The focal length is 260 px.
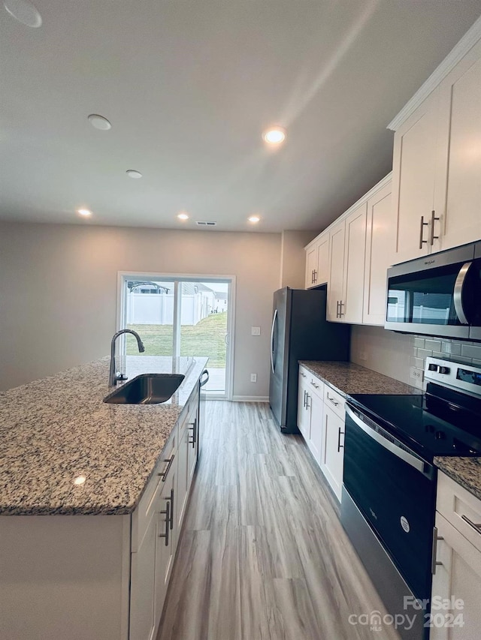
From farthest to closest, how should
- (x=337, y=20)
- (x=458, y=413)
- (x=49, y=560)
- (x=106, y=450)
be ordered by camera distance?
1. (x=458, y=413)
2. (x=337, y=20)
3. (x=106, y=450)
4. (x=49, y=560)

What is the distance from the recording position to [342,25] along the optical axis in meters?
1.14

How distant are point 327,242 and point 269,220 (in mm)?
1001

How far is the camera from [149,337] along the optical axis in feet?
14.1

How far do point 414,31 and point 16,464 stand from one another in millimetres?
2274

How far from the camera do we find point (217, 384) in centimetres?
431

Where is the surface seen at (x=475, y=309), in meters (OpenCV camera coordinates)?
(0.94, -0.04, 1.05)

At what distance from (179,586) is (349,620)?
83 centimetres

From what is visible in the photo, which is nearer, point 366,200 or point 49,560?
point 49,560

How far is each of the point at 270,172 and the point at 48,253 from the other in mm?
3692

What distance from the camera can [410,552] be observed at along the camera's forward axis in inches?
43.0

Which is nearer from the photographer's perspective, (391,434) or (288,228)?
(391,434)

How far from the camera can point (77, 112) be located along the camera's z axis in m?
1.72

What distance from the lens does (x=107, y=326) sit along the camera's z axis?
13.6 ft

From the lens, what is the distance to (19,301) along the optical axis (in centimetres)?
410

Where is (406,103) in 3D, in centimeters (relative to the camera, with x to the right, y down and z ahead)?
(95, -124, 151)

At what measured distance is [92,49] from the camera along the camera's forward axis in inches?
51.1

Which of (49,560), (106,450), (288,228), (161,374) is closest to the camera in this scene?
(49,560)

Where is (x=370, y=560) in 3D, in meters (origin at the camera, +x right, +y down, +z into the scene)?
(0.68, 1.26, 1.39)

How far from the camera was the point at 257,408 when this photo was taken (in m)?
3.93

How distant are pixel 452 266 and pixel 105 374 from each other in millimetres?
2246

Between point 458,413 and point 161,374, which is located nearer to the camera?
point 458,413

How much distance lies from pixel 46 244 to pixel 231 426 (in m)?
3.91
